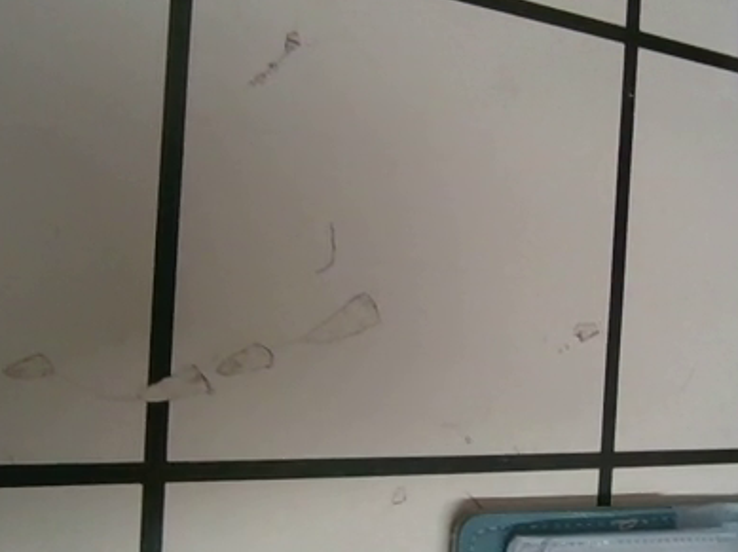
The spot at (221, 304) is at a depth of 6 in.
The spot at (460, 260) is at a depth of 6 in.
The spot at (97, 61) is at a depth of 5 in.
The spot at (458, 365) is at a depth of 6 in.
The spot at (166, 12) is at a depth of 6 in.
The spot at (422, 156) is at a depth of 6 in.
